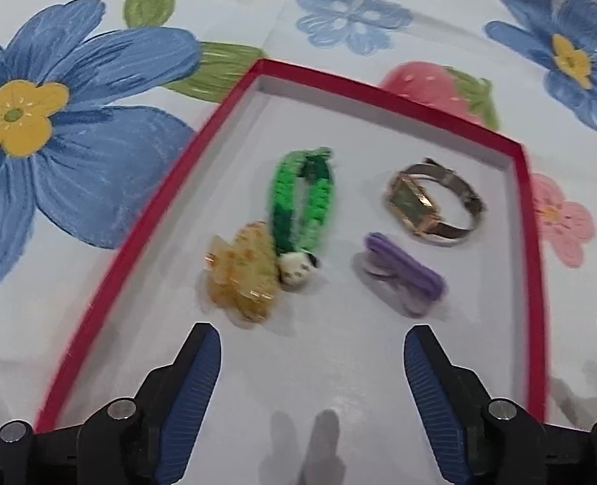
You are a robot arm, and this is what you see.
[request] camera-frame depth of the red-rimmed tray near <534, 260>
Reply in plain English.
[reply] The red-rimmed tray near <534, 260> has a depth from the camera of 20.2 cm.
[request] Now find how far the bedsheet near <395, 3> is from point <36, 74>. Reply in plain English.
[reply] The estimated distance from the bedsheet near <395, 3> to point <36, 74> is 33.1 cm.
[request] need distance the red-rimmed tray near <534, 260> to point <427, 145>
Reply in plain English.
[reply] The vector from the red-rimmed tray near <534, 260> to point <427, 145> has a length of 11.5 cm.
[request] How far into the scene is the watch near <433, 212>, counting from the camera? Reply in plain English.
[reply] The z-distance from the camera to the watch near <433, 212> is 21.4 cm.
